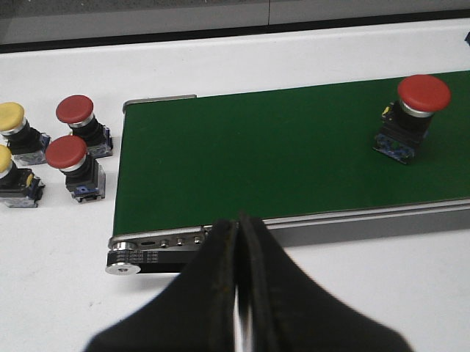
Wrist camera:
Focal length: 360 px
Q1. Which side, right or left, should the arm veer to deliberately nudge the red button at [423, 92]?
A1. right

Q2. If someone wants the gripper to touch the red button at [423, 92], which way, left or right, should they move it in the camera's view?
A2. right

